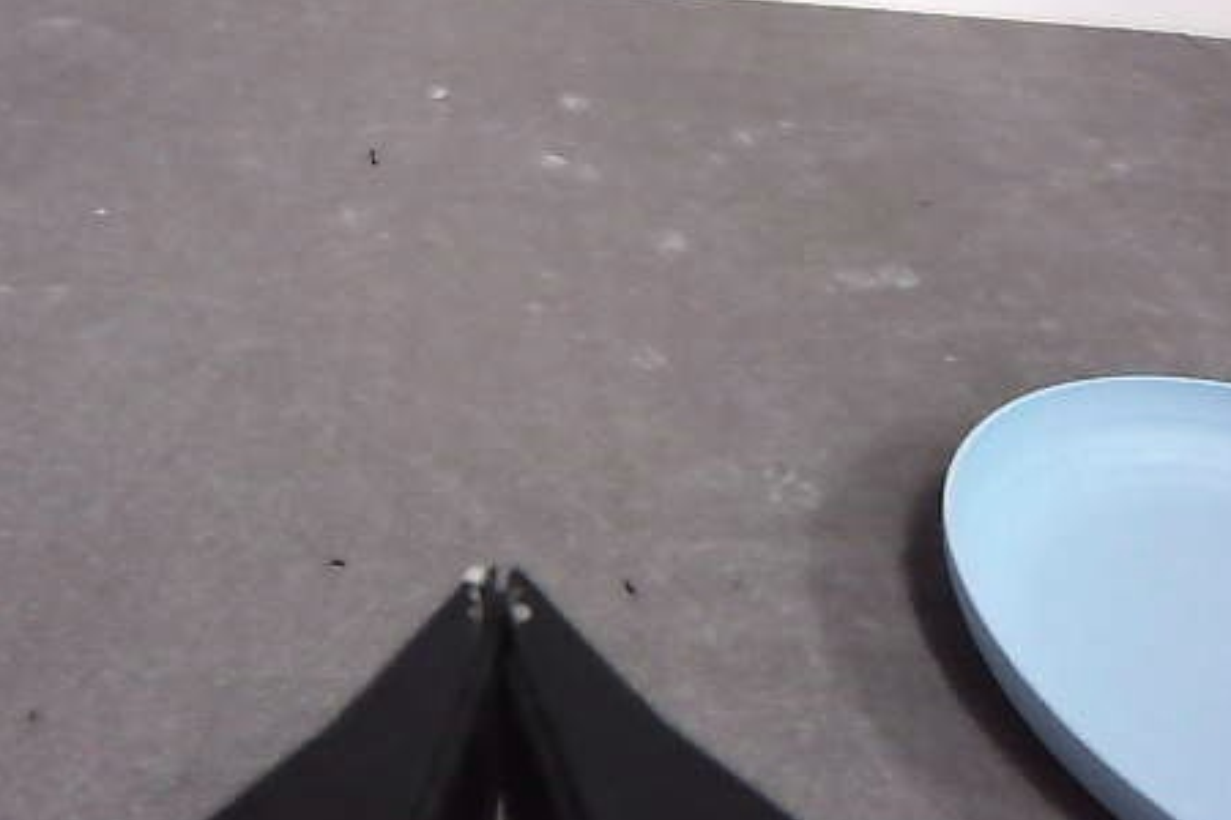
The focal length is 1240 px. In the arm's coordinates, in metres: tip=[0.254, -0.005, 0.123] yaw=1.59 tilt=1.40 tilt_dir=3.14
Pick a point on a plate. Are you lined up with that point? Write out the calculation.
Plate: at (1174, 610)
Going straight down, the gripper lands: below the image
Error right in the image ~ 0.187 m
Error up in the image ~ 0.143 m
Image right, in the arm's axes = (cos(yaw), sin(yaw)) = (cos(1.59), sin(1.59)) = (-0.019, 1.000)
Image up, in the arm's axes = (-sin(yaw), cos(yaw)) = (-1.000, -0.019)
Move = error right * image right + error up * image up = 0.187 * (-0.019, 1.000) + 0.143 * (-1.000, -0.019) = (-0.147, 0.184) m
Target = tip + move = (0.254, -0.005) + (-0.147, 0.184) = (0.107, 0.179) m
Distance to move = sqrt((-0.147)**2 + 0.184**2) = 0.236 m
Lined up (within 0.02 m)? 0.236 >= 0.02, so no
